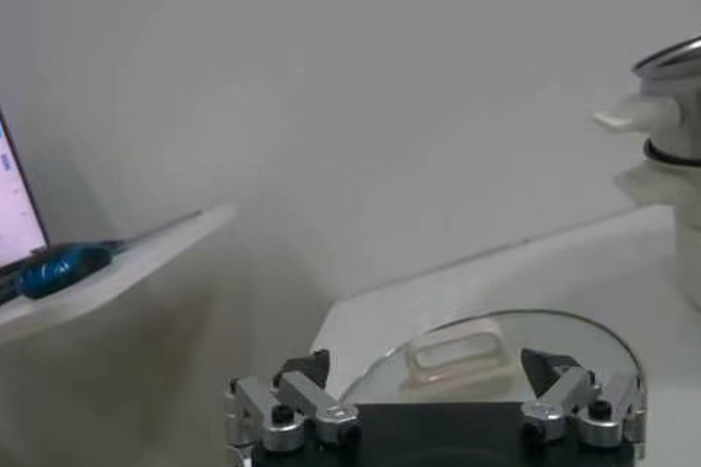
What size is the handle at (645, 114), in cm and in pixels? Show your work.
True span ~ 6.9 cm
Edges: (595, 114), (681, 114)
Span in the image = 681 - 595 = 86 px
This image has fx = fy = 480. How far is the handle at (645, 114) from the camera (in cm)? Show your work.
Depth = focal length * true span / span in the image = 480 * 6.9 / 86 = 38.5 cm
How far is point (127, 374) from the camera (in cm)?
88.2
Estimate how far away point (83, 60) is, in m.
0.722
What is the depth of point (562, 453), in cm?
15.0
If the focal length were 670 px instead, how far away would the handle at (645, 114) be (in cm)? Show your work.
Depth = focal length * true span / span in the image = 670 * 6.9 / 86 = 53.8 cm
